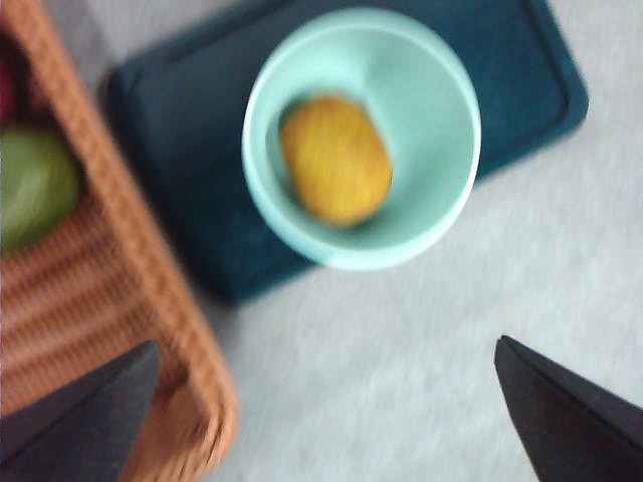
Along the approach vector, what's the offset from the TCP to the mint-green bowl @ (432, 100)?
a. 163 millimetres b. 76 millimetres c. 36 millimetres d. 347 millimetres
a. 163 millimetres
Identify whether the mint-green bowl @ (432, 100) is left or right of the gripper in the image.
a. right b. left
a. right
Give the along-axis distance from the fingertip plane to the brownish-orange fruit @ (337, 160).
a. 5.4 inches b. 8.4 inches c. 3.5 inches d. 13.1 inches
a. 5.4 inches
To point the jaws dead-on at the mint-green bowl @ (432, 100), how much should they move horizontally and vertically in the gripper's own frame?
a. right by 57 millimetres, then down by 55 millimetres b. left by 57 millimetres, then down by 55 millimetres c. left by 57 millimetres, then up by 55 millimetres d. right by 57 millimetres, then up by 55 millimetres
d. right by 57 millimetres, then up by 55 millimetres
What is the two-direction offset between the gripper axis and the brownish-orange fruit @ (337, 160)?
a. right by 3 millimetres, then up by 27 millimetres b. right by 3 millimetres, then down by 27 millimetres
a. right by 3 millimetres, then up by 27 millimetres
